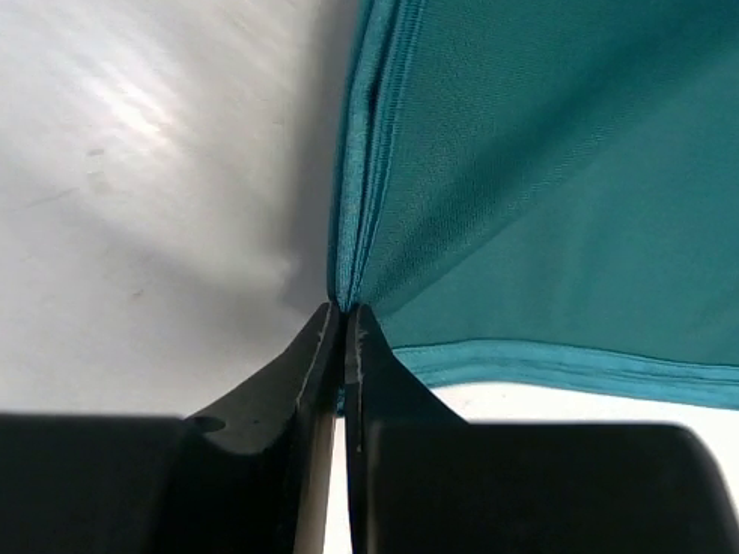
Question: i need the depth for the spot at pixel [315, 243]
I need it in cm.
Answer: 17.1 centimetres

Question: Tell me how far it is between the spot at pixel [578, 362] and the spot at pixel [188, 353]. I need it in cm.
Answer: 13.3 centimetres

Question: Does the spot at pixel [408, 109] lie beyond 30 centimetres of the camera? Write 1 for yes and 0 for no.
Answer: 0

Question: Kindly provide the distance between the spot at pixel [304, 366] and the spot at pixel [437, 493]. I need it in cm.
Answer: 7.1 centimetres

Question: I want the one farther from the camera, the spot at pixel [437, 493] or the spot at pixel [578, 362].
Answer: the spot at pixel [578, 362]

